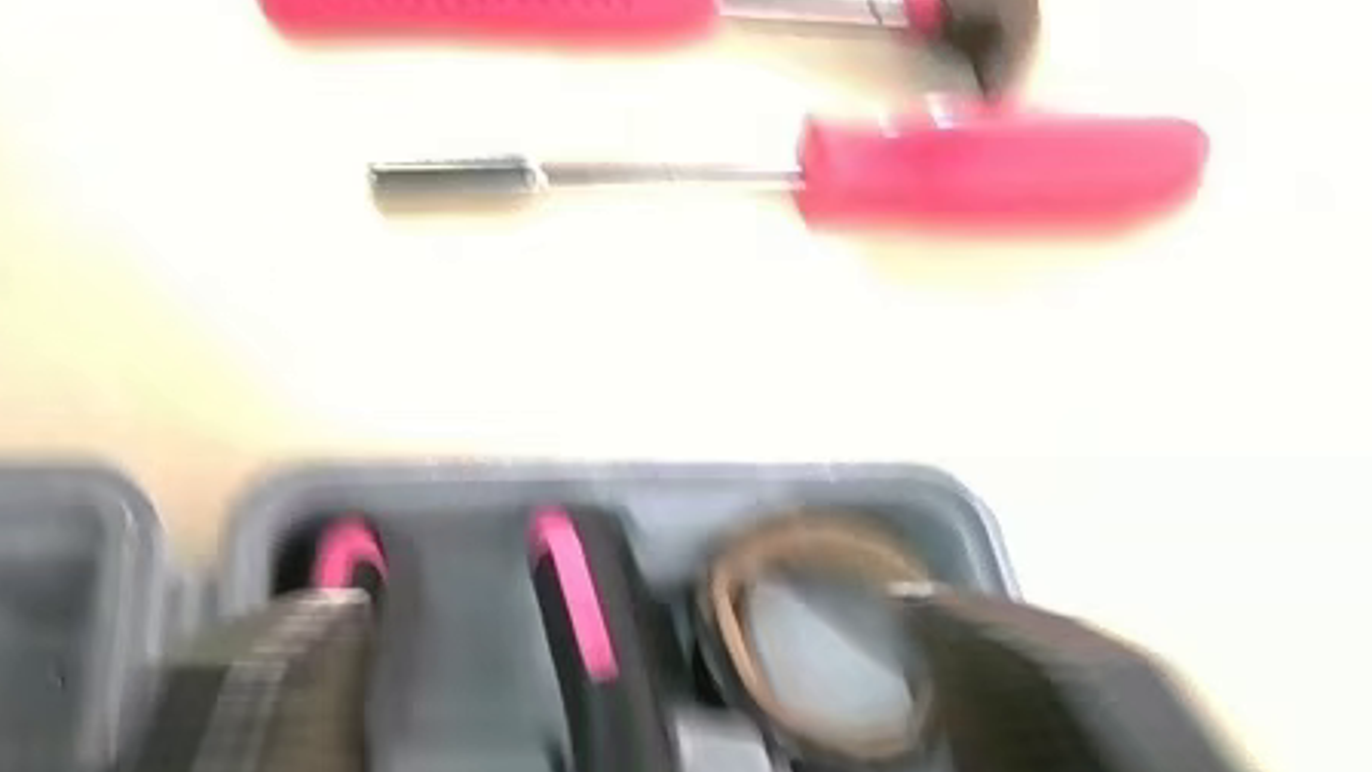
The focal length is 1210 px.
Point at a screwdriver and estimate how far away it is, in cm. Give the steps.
Position in the image: (996, 170)
Edge pixels: (372, 171), (1202, 171)
Size in pixels = 1202 - 372 = 830 px
Actual size: about 16.4 cm
Depth = focal length * actual size / size in pixels = 1210 * 16.4 / 830 = 23.9 cm
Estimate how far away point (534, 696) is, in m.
0.171
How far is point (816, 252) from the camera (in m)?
0.234
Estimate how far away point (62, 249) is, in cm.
22.1
